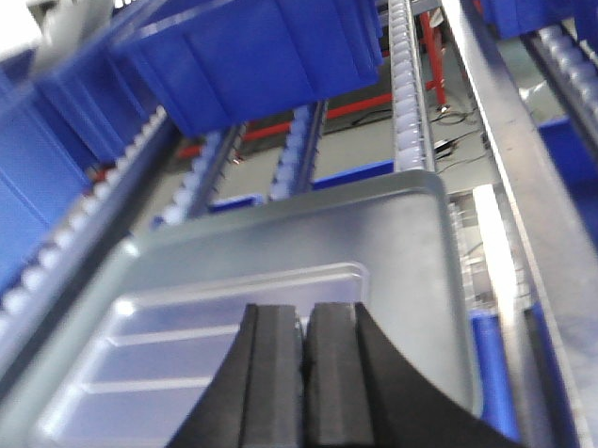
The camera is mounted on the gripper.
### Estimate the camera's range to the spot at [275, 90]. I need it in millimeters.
roughly 665 millimeters

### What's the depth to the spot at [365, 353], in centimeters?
roughly 9.0 centimeters

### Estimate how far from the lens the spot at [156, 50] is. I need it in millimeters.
roughly 636 millimeters

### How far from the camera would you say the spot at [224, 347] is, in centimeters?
roughly 36.5 centimeters

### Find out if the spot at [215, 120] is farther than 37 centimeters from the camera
yes

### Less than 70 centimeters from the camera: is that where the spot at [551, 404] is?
yes

